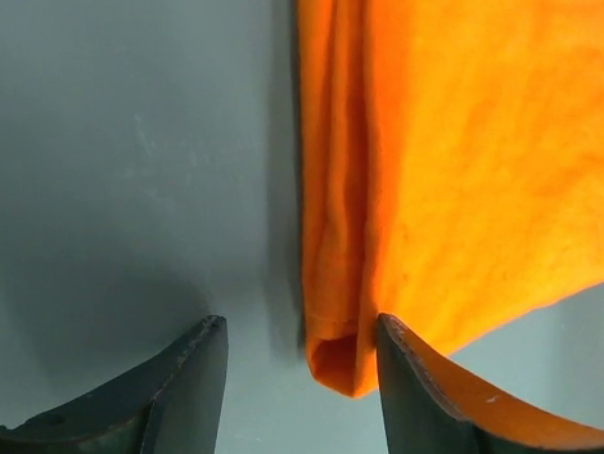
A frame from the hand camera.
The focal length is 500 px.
Taken left-right from the claw, the orange cloth at pixel 487,111 is located 64 mm to the right.
The along-axis distance from the fingertips to the orange cloth at pixel 487,111 works out to 68 mm.
